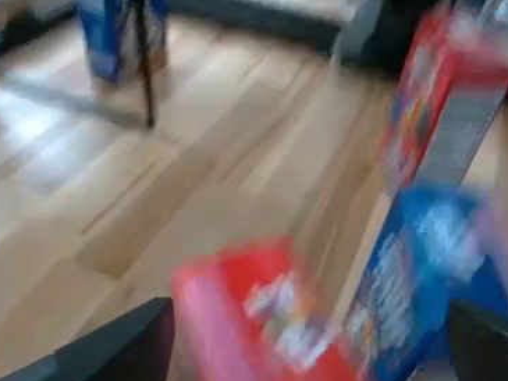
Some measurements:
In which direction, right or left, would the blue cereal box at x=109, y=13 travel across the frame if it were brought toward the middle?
right

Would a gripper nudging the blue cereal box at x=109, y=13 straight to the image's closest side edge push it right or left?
left

